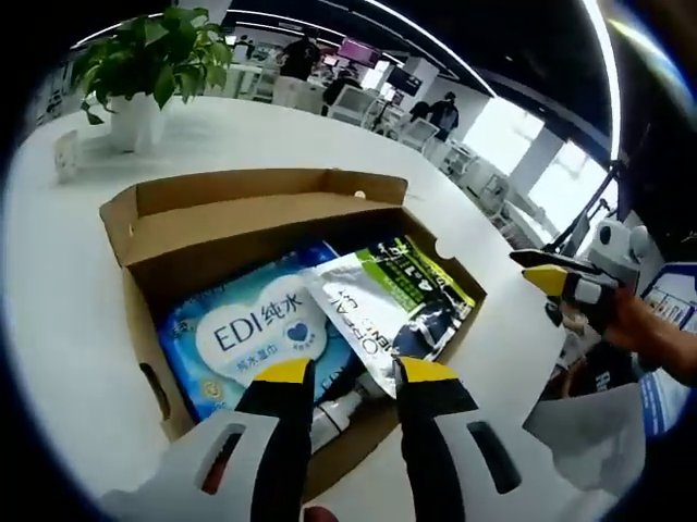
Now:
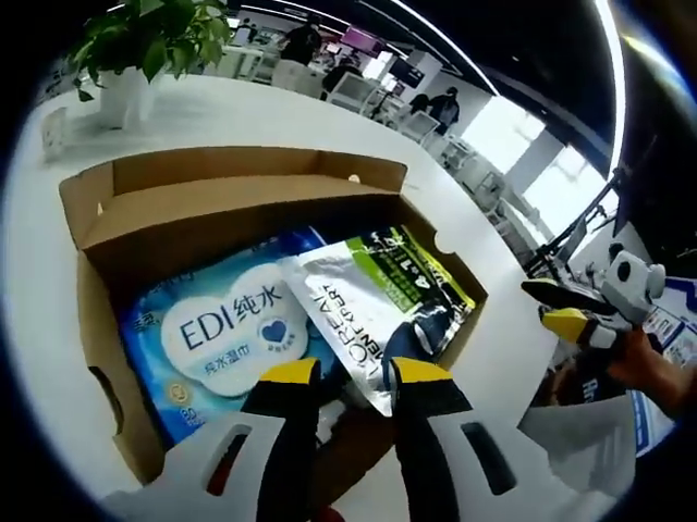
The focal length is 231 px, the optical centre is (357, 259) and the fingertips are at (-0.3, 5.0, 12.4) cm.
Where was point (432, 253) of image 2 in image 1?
[434, 259]
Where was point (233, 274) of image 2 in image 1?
[259, 285]
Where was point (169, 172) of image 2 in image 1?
[187, 195]
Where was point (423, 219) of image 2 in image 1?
[424, 228]
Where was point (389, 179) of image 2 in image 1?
[392, 194]
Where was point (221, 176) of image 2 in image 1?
[237, 198]
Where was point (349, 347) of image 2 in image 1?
[362, 342]
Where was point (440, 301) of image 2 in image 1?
[442, 302]
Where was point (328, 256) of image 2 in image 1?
[341, 266]
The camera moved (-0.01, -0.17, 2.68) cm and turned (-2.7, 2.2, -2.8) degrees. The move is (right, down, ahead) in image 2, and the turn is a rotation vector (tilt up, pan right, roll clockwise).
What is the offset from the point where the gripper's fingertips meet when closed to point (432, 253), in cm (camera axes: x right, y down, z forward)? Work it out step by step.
Same point in image 1: (434, 259)
Lens distortion: small
With the camera's turn undone = (434, 259) rotated by (2.7, -2.2, 2.8) degrees = (424, 252)
Parallax in x = 424 - 432 = -8 px, too small to triangulate
Depth by eye ≈ 24.0 cm
Right of the camera ≈ 8.2 cm
Down from the camera ≈ -0.6 cm
Offset = (right, down, depth) - fingertips = (8.2, -0.6, 24.0) - (-0.3, 5.0, 12.4) = (8.5, -5.6, 11.6) cm
Would the fingertips close on that exact spot? no
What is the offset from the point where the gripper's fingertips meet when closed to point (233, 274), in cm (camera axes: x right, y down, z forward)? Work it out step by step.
Same point in image 1: (259, 285)
Lens distortion: too large to triangulate
Depth by eye ≈ 14.2 cm
Right of the camera ≈ -8.5 cm
Down from the camera ≈ 1.1 cm
Offset = (right, down, depth) - fingertips = (-8.5, 1.1, 14.2) - (-0.3, 5.0, 12.4) = (-8.2, -3.9, 1.8) cm
Would the fingertips close on that exact spot? no
